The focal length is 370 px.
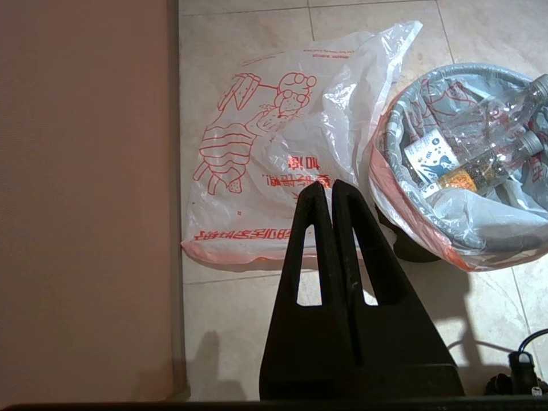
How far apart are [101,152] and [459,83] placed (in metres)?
0.447

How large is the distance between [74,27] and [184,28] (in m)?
0.569

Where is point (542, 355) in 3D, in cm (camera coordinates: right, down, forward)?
(47.3, 26.5, 62.8)

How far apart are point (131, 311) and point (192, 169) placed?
358 millimetres

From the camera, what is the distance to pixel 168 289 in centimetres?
60.2

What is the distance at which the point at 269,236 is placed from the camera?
632mm

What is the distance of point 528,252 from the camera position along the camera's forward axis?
1.244 feet

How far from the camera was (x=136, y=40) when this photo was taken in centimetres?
57.6

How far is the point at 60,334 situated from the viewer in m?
0.322

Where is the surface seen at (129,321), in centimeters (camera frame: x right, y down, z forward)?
(-17.2, 13.8, 45.2)

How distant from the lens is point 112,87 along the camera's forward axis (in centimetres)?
47.0

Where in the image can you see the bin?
[410, 250]

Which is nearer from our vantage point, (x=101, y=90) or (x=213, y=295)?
(x=101, y=90)

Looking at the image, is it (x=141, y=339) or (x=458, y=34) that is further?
(x=458, y=34)

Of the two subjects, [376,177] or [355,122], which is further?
[355,122]

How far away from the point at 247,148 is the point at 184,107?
10.40 inches

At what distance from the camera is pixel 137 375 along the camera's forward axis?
465 mm

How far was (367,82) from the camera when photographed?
21.76 inches
